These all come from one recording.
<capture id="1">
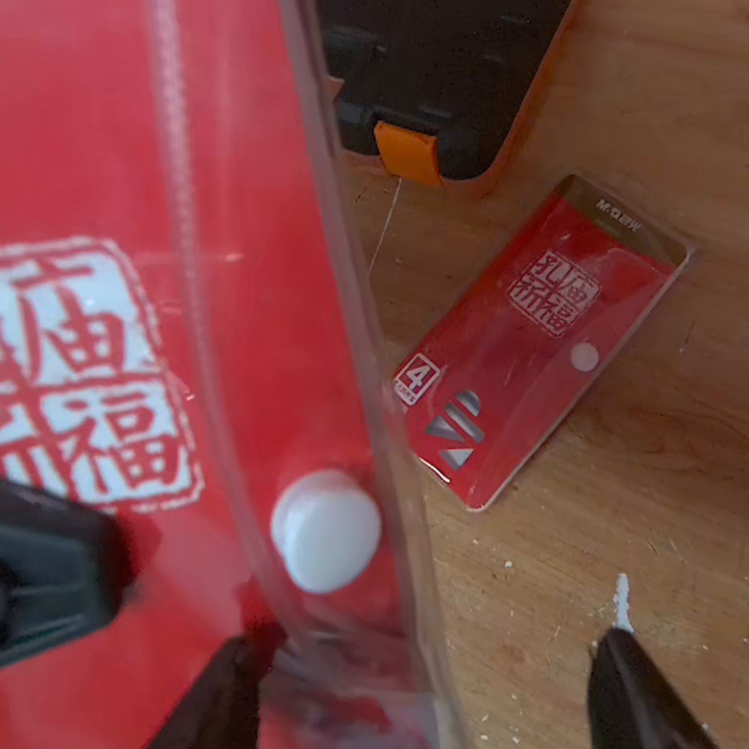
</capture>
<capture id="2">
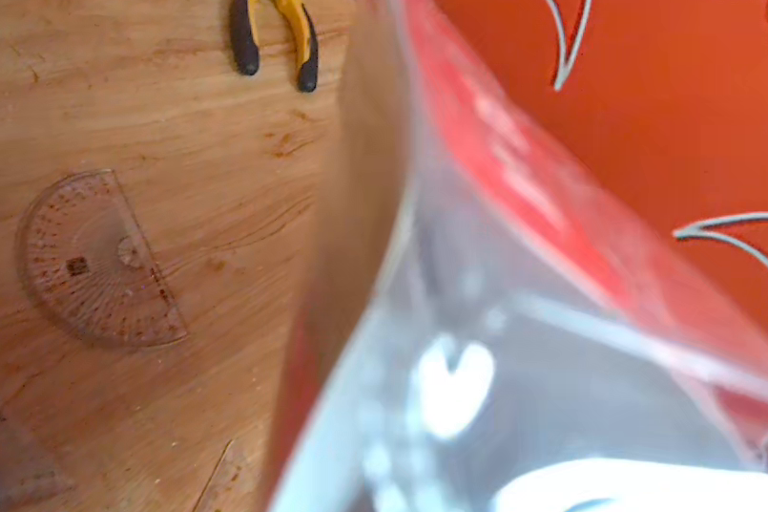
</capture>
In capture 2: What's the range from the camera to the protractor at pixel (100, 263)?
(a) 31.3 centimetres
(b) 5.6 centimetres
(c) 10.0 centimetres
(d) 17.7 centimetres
a

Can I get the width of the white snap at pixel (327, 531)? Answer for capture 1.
1.4 centimetres

